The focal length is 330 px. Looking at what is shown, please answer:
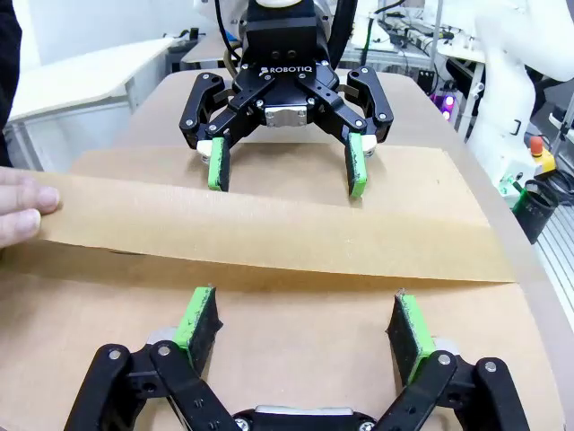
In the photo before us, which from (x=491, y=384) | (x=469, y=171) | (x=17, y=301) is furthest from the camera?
(x=469, y=171)

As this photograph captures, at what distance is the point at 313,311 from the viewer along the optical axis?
15.6 cm

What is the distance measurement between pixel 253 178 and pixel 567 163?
93.2 centimetres

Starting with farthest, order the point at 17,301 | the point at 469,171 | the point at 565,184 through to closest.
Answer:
the point at 565,184 > the point at 469,171 > the point at 17,301

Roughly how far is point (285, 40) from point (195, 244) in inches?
6.14

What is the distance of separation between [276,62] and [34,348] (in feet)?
0.822

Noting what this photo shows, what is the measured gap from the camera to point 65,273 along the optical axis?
167mm

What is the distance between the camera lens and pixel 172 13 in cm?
242.1

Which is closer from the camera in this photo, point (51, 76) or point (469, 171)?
point (469, 171)

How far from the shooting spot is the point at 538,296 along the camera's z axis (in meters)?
0.271

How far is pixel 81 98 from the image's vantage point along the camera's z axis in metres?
0.688

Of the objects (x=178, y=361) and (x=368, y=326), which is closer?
(x=178, y=361)

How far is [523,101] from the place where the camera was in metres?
0.476

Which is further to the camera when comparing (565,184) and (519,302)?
(565,184)

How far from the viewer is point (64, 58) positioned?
4.325ft

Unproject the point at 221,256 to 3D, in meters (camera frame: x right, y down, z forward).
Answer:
(-0.032, 0.017, 0.153)

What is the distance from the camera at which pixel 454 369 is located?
0.269 ft

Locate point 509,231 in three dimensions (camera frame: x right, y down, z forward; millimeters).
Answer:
(277, 13, 341)

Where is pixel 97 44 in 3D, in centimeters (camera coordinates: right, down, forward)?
(-120.9, -111.7, 160.6)

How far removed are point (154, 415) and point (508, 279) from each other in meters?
0.202

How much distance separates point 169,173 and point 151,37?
285.3 centimetres

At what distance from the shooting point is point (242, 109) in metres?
0.216

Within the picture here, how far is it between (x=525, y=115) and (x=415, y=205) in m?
0.504
